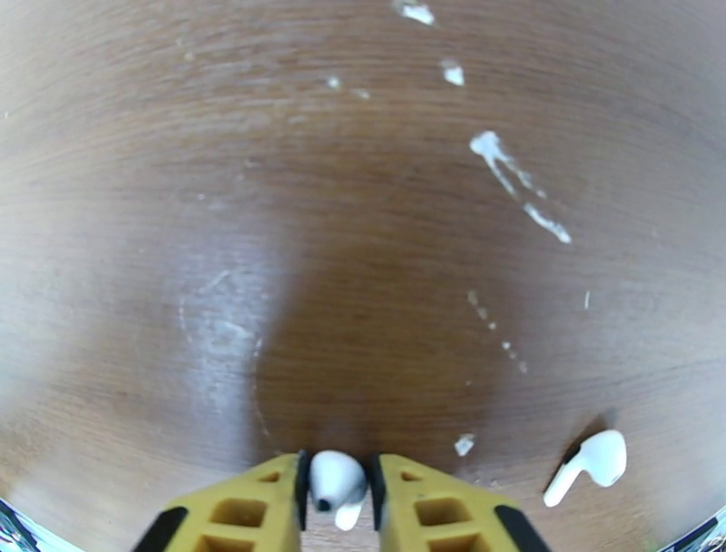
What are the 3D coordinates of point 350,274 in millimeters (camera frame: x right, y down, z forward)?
(1, -1, 74)

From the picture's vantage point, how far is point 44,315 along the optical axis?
84 mm

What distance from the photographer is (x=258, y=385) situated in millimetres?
84

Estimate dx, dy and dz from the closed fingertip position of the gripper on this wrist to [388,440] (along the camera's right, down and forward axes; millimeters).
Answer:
(8, -9, -2)

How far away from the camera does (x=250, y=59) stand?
6.1cm

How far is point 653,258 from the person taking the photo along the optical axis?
0.068 meters

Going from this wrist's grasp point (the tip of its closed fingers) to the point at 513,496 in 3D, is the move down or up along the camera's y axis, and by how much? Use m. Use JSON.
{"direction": "down", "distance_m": 0.018}

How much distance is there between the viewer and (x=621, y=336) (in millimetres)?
75

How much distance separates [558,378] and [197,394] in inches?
3.51

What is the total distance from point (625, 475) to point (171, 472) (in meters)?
0.157

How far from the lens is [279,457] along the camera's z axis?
84mm

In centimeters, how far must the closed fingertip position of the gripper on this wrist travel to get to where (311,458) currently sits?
1.2

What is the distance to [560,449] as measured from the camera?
3.45 inches

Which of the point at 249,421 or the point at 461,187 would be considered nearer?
the point at 461,187

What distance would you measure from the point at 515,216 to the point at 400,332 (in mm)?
33

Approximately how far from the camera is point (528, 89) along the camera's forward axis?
60mm

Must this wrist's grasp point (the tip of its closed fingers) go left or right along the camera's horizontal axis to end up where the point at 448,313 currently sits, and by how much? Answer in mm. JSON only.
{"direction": "right", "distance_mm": 18}

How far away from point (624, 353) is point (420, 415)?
0.187 feet

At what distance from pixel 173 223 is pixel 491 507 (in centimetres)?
8.6

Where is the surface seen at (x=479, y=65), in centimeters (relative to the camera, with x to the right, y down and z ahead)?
(2.5, -4.0, 6.0)

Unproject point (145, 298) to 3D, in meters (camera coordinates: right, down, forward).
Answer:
(-0.047, 0.004, 0.079)

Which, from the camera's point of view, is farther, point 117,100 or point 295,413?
point 295,413

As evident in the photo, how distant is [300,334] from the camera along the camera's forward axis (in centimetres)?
7.9

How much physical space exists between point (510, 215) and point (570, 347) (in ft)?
0.118

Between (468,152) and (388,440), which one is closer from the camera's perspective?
(468,152)
